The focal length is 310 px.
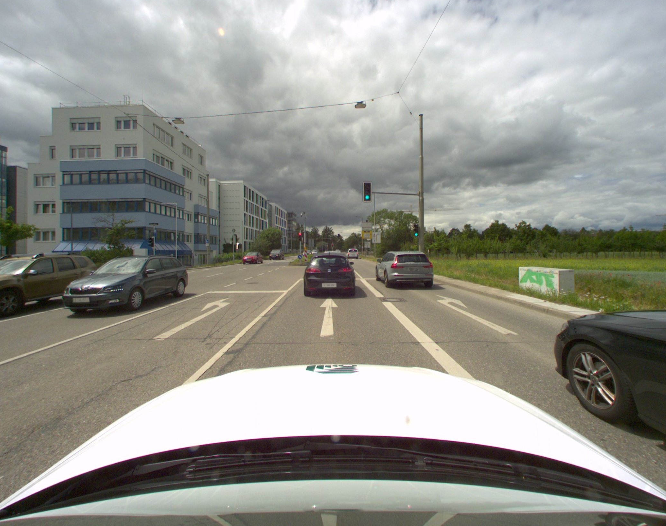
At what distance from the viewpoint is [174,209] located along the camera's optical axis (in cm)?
4654

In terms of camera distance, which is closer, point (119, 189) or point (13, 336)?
point (13, 336)

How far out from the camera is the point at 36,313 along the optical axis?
8.42 metres

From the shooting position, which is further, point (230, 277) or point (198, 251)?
point (198, 251)

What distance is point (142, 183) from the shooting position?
3906 cm

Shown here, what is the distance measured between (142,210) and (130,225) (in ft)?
8.22

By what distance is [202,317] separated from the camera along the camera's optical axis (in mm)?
7217

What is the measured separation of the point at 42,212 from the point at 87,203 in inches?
296

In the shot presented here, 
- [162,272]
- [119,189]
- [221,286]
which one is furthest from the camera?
[119,189]

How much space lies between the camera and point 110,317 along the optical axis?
7.54 meters

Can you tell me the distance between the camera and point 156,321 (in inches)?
274

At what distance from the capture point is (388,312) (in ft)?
24.9

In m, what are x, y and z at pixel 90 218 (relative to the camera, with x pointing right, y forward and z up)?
(-31.32, 39.46, 5.71)

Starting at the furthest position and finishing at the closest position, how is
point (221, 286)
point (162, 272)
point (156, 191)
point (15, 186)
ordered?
point (15, 186) → point (156, 191) → point (221, 286) → point (162, 272)

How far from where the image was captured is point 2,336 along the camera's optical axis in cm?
593

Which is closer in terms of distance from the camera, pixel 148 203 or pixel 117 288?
pixel 117 288

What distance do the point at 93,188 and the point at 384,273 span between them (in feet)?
142

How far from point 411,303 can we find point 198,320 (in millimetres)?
5494

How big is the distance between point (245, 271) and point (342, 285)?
51.0 feet

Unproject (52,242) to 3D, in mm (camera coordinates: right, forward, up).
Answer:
(-37284, 40695, 2705)

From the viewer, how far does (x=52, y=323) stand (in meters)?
7.03

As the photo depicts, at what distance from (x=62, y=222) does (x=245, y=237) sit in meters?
41.1

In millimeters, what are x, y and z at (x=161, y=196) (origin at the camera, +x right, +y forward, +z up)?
(-24038, 42935, 9161)
